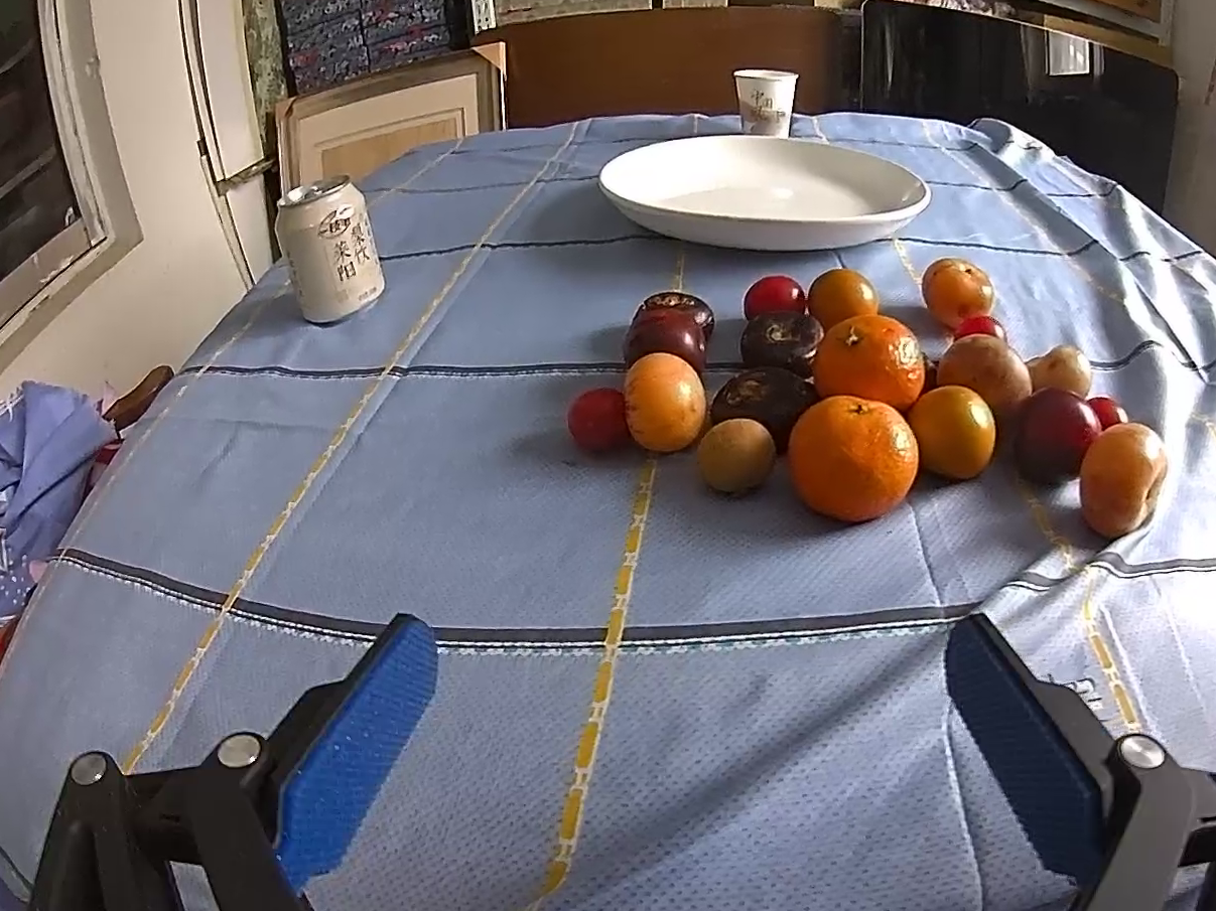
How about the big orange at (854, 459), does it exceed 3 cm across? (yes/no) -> Yes
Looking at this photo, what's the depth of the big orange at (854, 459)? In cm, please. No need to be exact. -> Approximately 20 cm
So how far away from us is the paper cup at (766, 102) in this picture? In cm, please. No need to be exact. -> Approximately 62 cm
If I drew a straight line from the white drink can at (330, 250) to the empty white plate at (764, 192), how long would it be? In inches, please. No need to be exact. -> Approximately 14 in
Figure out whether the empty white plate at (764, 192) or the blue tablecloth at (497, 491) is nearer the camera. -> The blue tablecloth
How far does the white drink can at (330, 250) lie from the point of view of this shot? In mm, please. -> Approximately 336 mm
